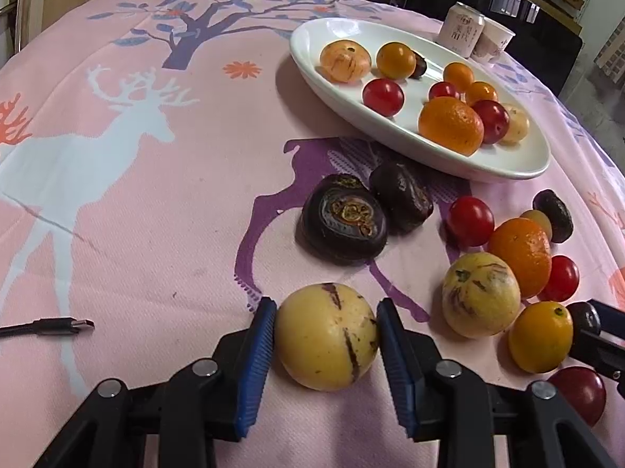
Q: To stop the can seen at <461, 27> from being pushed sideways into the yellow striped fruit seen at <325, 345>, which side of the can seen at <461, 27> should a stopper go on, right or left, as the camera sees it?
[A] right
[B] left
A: B
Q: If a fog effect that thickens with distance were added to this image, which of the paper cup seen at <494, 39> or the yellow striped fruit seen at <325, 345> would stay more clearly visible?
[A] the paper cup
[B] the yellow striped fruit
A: B
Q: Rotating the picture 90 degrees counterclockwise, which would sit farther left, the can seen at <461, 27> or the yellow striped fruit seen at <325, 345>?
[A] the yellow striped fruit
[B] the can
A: B
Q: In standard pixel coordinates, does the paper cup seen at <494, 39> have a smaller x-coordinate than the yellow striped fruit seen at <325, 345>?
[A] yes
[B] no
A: B
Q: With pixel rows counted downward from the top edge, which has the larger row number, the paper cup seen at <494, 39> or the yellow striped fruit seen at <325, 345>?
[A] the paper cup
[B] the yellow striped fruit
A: B
